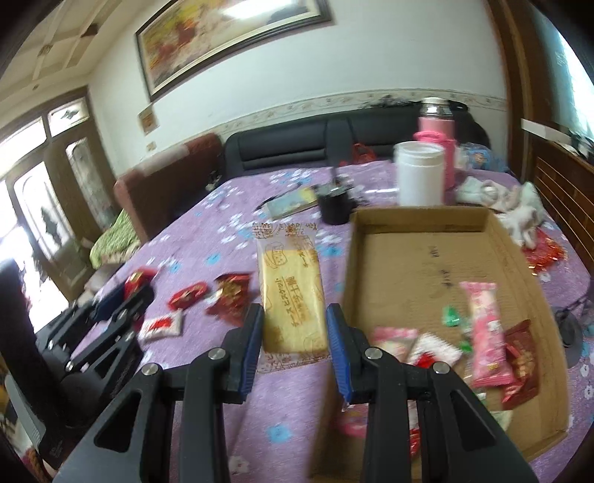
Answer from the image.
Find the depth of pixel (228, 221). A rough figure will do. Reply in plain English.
The camera is separated from pixel (228, 221) by 0.48 m.
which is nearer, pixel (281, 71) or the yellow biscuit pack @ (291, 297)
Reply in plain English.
Comparing pixel (281, 71) and the yellow biscuit pack @ (291, 297), the smaller distance from the camera belongs to the yellow biscuit pack @ (291, 297).
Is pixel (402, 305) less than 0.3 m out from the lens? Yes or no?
Yes.
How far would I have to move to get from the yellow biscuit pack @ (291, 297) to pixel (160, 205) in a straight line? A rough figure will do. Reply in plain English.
A string stretched from the yellow biscuit pack @ (291, 297) to pixel (160, 205) would measure 1.47 m.
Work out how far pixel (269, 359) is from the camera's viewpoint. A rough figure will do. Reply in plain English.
Measured from the camera, pixel (269, 359) is 0.11 m away.
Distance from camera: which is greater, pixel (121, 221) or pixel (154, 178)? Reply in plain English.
Of pixel (121, 221) and pixel (154, 178), the more distant from the viewpoint is pixel (121, 221).
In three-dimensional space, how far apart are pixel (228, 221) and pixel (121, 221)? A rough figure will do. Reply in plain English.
The 3D distance between pixel (228, 221) and pixel (121, 221) comes to 2.50 m.
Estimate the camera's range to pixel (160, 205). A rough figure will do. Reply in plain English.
As far as I can tell, pixel (160, 205) is 1.27 m from the camera.
